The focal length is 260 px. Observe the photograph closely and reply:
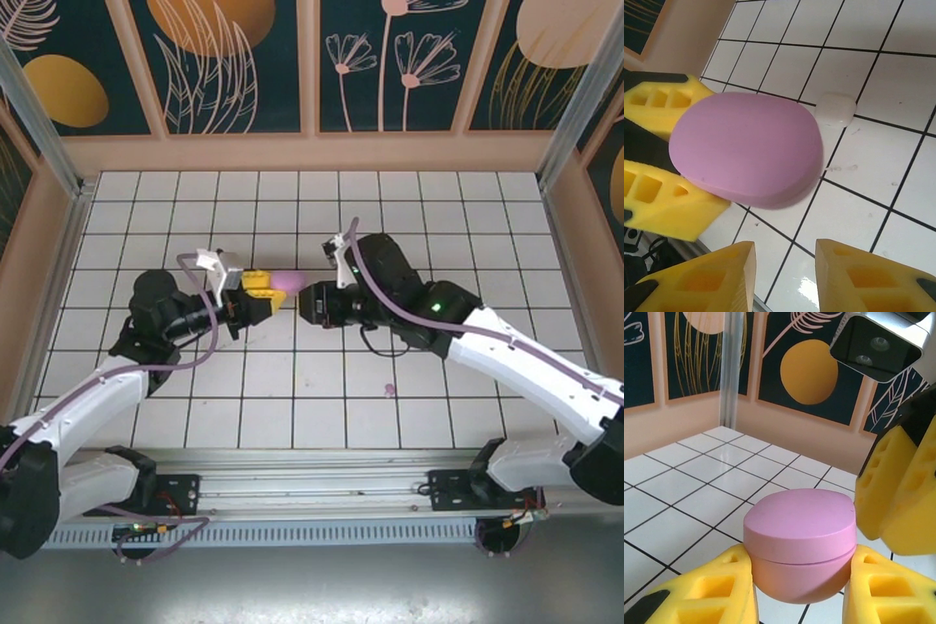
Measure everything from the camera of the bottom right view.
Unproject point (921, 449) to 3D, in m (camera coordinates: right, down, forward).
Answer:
(0.062, -0.008, 0.110)

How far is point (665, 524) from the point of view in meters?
0.447

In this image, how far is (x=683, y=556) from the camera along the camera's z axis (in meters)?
0.394

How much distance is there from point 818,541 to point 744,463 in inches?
24.00

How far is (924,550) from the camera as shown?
0.102 meters

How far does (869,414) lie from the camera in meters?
0.703

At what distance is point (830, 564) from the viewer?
0.074 meters

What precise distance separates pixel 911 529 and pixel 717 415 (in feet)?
2.759

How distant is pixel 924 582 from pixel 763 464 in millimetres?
628

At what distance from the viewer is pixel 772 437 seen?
866 millimetres

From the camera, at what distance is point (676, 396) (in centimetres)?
69.4

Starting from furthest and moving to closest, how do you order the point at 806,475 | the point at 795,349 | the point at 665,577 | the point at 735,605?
1. the point at 795,349
2. the point at 806,475
3. the point at 665,577
4. the point at 735,605

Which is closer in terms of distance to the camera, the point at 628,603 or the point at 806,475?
the point at 628,603

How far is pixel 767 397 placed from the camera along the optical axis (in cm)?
82.3

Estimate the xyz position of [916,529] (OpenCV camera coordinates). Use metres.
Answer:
(0.055, 0.025, 0.099)

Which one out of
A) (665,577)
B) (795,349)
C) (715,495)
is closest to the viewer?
(665,577)

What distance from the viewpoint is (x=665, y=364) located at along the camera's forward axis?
0.631 m

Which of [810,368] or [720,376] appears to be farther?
[720,376]

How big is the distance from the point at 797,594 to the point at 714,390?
32.34 inches

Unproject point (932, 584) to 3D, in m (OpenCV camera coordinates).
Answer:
(0.038, 0.029, 0.062)

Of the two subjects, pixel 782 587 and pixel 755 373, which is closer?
pixel 782 587

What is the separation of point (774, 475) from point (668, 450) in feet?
0.920

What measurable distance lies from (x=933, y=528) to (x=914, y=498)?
1.4 cm
